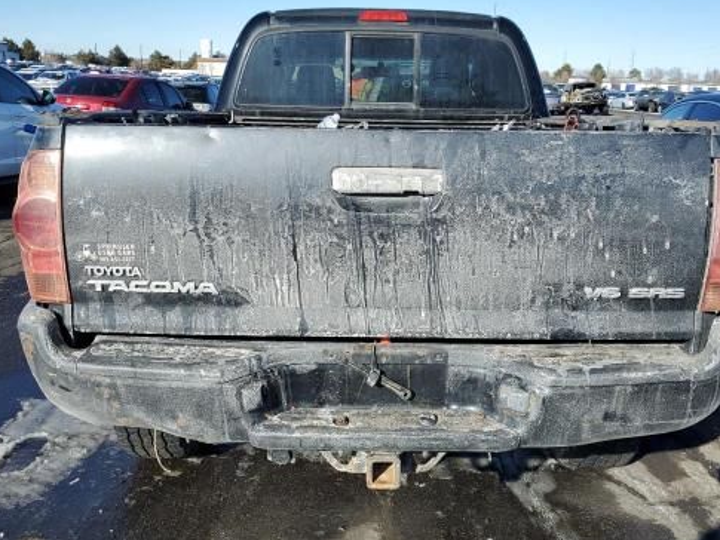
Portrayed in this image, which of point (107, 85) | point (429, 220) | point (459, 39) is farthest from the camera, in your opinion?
point (107, 85)

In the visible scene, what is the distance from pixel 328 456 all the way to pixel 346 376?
1.61 ft

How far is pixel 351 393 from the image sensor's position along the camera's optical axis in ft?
7.48

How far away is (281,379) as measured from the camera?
2252 mm

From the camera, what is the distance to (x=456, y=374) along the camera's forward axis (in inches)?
88.5

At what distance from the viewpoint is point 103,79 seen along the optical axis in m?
13.1

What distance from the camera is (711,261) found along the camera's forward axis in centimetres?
219

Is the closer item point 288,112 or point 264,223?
point 264,223

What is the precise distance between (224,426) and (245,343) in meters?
0.29

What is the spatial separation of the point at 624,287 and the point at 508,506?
1.19m

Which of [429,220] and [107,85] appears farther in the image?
[107,85]

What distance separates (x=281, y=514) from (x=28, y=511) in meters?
1.04

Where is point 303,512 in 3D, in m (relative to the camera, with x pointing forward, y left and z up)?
(2.86, 0.24, -1.03)

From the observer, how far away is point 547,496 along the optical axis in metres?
2.95

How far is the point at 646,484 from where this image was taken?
305cm

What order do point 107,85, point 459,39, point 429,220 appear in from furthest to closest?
point 107,85
point 459,39
point 429,220

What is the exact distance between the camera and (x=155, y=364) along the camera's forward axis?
2233 mm

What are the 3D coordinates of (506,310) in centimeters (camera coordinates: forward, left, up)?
(226, -51, -14)

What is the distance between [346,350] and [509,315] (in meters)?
0.57

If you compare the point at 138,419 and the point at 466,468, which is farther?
the point at 466,468

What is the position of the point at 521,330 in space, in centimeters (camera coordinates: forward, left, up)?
(227, -56, -21)

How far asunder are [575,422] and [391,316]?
71 centimetres

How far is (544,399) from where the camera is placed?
7.08ft
